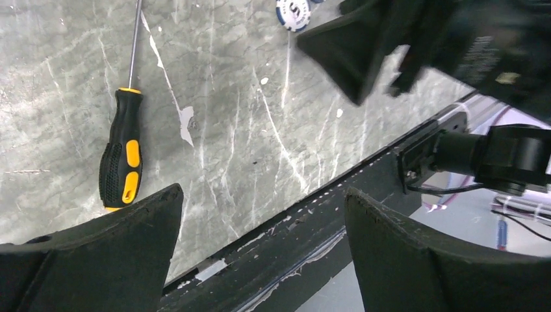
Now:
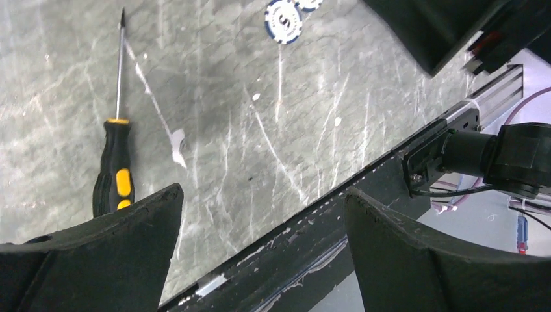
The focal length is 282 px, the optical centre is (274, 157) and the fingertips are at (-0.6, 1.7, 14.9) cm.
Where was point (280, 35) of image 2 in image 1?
[290, 23]
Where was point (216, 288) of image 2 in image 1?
[216, 273]
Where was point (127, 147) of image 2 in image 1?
[137, 118]
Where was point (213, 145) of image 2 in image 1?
[221, 125]
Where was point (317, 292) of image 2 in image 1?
[314, 283]
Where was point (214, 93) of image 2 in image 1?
[224, 74]
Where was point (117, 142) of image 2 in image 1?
[129, 111]
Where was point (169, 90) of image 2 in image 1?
[181, 66]
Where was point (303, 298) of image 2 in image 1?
[300, 288]
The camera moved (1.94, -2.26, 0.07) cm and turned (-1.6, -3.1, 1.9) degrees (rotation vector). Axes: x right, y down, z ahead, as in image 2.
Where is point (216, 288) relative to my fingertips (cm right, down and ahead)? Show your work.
Match in image 1: (216, 273)
Lens distortion: small
With the camera's turn undone = (216, 273) rotated by (1.6, 3.1, -1.9) degrees = (236, 264)
Shift in y = 264 - 288 = -24 px
Pixels from centre = 264 - 157 = 107 px
Depth = (focal length × move down - pixels from centre × move ahead) / shift = (282 × (-2.26) - 107 × 0.07) / (-24) = (-637.32 - 7.49) / (-24) = -644.81 / (-24) = 26.9 cm
Right of the camera = (x - centre x) × depth / focal length = (216 - 274) × 26.9 / 282 = -5.5 cm
Down from the camera = (y - centre y) × depth / focal length = (288 - 157) × 26.9 / 282 = 12.5 cm
From the fingertips = (right, down, depth) - fingertips = (-5.5, 12.5, 26.9) - (-0.6, 1.7, 14.9) = (-4.9, 10.8, 12.0) cm
Between the fingers? no
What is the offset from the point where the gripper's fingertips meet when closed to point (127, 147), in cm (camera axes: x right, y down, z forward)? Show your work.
Match in image 1: (137, 118)
Lens distortion: small
With the camera's turn undone = (137, 118) rotated by (1.6, 3.1, -1.9) degrees = (154, 115)
Shift in y = 115 - 147 = -32 px
Pixels from centre = 115 - 157 = -42 px
Depth = (focal length × move down - pixels from centre × move ahead) / shift = (282 × (-2.26) - (-42) × 0.07) / (-32) = (-637.32 - (-2.94)) / (-32) = -634.38 / (-32) = 19.8 cm
Right of the camera ≈ -10.5 cm
Down from the camera ≈ -0.7 cm
From the fingertips = (right, down, depth) - fingertips = (-10.5, -0.7, 19.8) - (-0.6, 1.7, 14.9) = (-9.9, -2.4, 4.9) cm
Between the fingers? no
